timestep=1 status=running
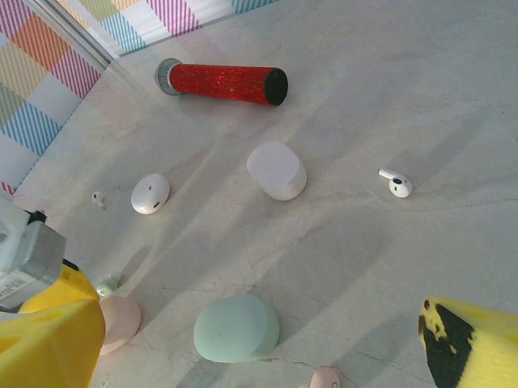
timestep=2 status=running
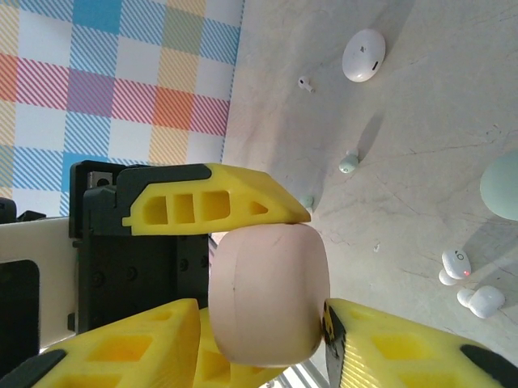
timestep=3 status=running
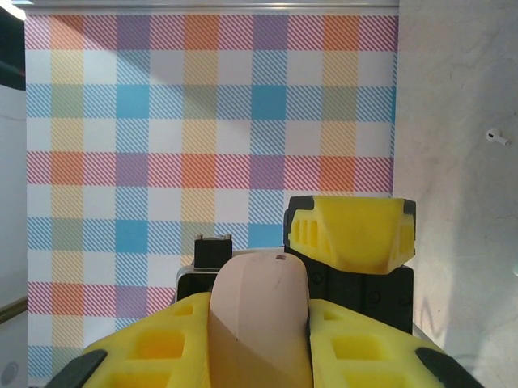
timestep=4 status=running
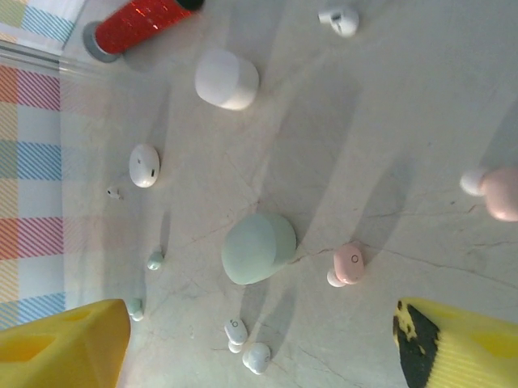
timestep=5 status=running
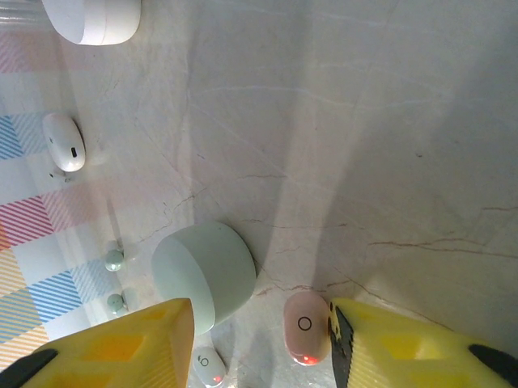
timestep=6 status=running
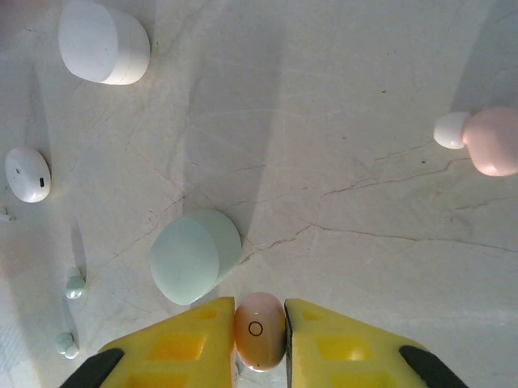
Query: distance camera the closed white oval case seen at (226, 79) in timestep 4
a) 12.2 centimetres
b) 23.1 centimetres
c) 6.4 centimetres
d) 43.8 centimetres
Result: b
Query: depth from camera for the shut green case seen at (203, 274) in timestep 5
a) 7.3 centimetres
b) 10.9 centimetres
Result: b
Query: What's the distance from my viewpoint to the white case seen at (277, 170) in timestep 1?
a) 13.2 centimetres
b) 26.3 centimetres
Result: b
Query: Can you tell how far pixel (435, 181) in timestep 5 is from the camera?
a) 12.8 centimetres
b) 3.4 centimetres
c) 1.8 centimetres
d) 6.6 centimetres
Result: d
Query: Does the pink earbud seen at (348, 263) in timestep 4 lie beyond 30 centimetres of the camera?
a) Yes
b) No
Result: b
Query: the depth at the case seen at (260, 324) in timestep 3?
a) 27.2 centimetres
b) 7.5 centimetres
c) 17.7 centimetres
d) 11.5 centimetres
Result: b
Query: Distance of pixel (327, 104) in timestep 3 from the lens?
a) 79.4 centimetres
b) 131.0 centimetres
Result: a
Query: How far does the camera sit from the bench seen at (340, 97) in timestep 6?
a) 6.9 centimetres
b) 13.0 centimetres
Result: b
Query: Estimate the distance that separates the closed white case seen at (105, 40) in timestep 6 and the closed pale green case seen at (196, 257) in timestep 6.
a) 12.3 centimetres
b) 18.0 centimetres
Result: a
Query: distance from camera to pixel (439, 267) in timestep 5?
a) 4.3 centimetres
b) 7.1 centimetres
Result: b
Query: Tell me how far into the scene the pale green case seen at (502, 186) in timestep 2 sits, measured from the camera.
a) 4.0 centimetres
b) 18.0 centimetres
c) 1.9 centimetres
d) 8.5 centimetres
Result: b
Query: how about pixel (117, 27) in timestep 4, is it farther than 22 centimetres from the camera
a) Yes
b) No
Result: a
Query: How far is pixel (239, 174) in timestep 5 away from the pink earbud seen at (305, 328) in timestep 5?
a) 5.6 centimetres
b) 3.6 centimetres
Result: a
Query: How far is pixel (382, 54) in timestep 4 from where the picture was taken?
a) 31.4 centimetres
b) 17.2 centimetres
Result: b
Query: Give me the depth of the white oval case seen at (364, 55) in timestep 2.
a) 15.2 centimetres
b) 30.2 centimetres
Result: b
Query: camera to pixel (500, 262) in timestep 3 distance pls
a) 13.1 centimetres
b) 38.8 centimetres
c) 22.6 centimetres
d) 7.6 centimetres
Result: b
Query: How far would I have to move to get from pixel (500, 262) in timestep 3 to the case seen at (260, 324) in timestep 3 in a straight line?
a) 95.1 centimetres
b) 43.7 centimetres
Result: b
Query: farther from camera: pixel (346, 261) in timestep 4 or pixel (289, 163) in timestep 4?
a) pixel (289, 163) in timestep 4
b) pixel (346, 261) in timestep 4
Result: a
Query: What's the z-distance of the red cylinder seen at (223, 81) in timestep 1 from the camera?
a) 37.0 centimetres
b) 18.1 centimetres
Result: a
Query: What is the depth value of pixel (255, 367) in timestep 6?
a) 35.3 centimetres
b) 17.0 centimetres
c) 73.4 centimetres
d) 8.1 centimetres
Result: d
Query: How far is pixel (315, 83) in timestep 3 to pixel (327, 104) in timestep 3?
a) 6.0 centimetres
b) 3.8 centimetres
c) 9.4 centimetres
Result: a
